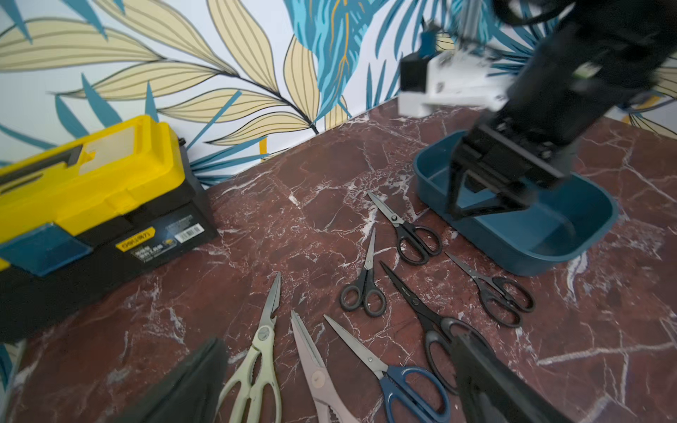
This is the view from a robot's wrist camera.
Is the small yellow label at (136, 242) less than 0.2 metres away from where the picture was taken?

Nope.

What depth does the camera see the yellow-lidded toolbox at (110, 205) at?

Its depth is about 0.312 metres.

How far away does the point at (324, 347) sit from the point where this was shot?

About 0.304 metres.

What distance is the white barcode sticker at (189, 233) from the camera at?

It's roughly 0.408 metres from the lens.

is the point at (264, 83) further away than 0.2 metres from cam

Yep.

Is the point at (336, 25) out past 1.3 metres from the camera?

Nope.

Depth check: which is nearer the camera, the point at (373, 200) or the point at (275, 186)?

The point at (373, 200) is closest.

